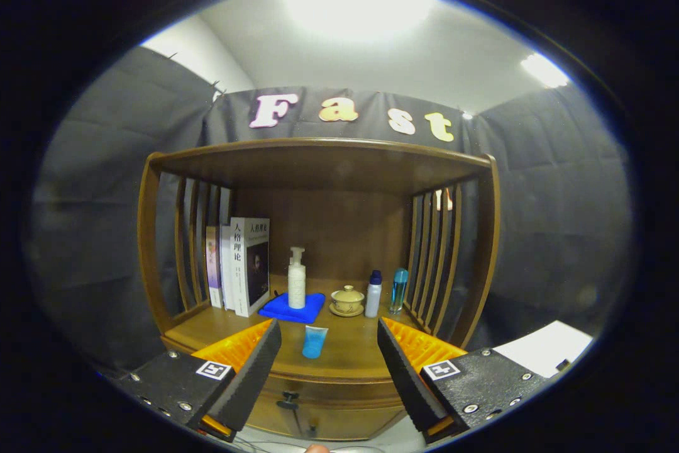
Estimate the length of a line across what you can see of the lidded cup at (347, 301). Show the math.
Physical span ~ 7.5 cm
Edge pixels: (331, 300), (363, 302)
Apparent span = sqrt((363 - 331)**2 + (302 - 300)**2) = 32 px
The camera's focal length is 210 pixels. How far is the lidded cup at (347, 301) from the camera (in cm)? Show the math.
Depth = focal length * physical span / apparent span = 210 * 7.5 / 32 = 49.2 cm
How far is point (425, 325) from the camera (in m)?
0.355
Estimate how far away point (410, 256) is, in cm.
51.5
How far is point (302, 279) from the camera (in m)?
0.482
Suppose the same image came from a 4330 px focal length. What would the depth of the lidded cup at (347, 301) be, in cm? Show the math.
Depth = focal length * physical span / apparent span = 4330 * 7.5 / 32 = 1014.8 cm
